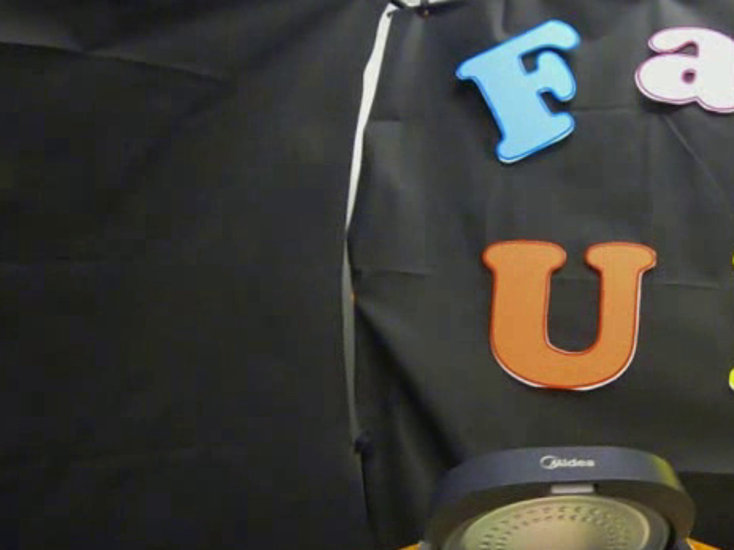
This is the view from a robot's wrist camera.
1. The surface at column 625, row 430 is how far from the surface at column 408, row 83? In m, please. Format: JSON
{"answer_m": 0.908}
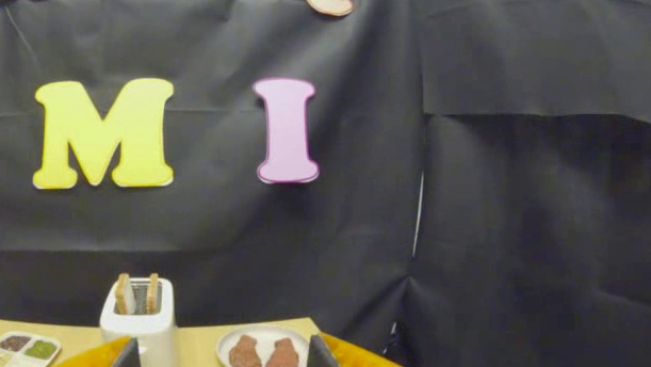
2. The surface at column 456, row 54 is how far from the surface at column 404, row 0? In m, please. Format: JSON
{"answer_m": 0.326}
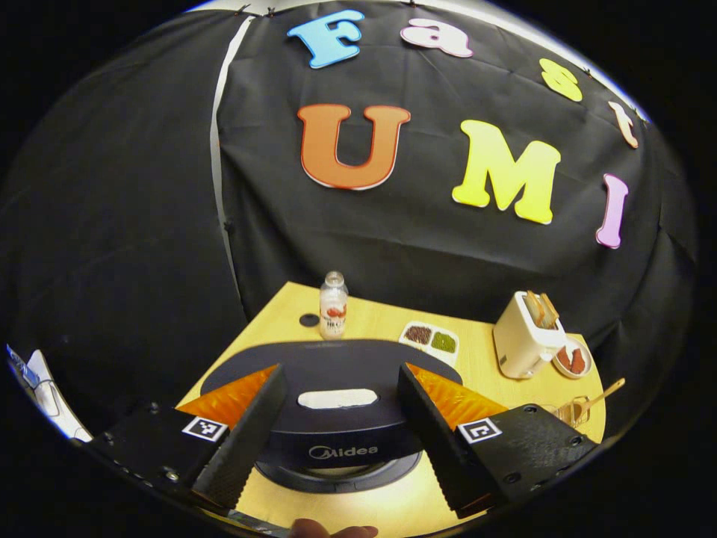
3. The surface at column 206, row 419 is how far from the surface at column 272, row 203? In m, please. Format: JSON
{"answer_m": 0.679}
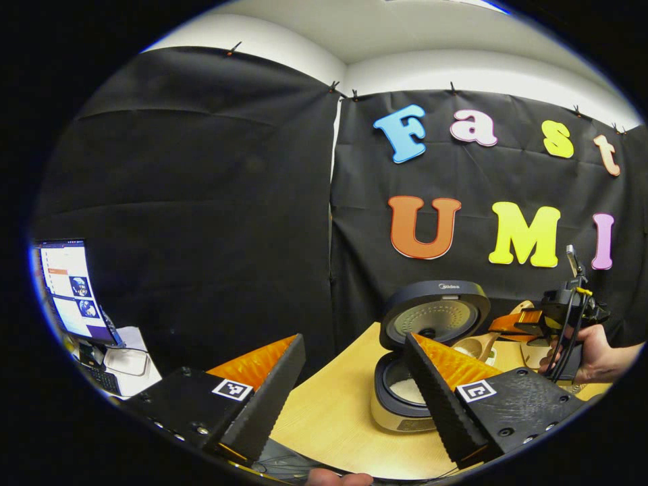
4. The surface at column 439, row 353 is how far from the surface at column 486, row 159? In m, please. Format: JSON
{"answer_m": 0.946}
